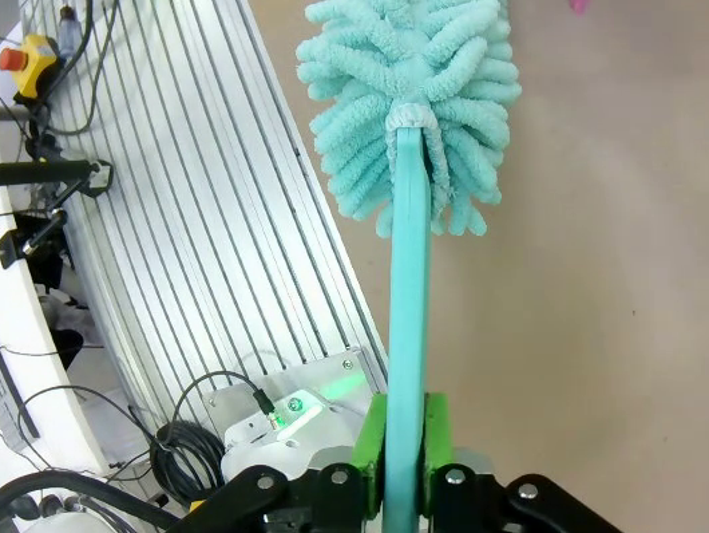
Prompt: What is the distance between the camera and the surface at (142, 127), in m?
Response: 0.582

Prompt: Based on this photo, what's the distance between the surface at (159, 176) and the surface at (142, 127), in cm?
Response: 7.4

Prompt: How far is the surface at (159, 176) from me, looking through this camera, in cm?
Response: 58.2

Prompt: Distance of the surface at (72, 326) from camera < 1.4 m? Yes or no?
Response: Yes

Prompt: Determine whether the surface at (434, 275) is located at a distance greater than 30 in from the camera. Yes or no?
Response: No

